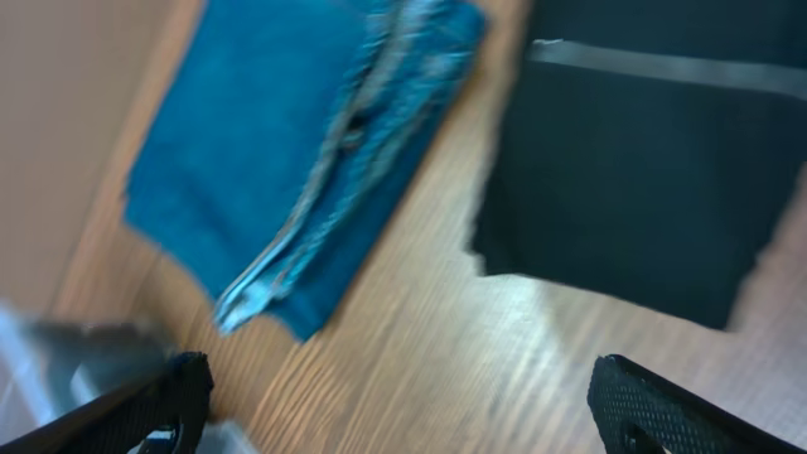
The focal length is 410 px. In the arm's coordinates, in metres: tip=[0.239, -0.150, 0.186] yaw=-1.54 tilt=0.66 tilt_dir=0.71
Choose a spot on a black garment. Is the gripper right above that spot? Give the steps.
Black garment: pixel (643, 178)
Where the gripper would land: (531, 297)
Offset right in the picture ≈ 0.065 m
Offset up in the picture ≈ 0.070 m
Picture right, in the arm's axes = (cos(yaw), sin(yaw)) = (cos(-1.54), sin(-1.54)) = (0.031, -1.000)
Picture up, in the arm's axes = (-sin(yaw), cos(yaw)) = (1.000, 0.031)
Move = offset right × picture right + offset up × picture up = 0.065 × (0.031, -1.000) + 0.070 × (1.000, 0.031) = (0.072, -0.063) m
Target = tip + move = (0.239, -0.150) + (0.072, -0.063) = (0.311, -0.213) m
Distance to move = √(0.072² + (-0.063)²) = 0.096 m
Lined up (within 0.02 m)? 0.096 ≥ 0.02, so no
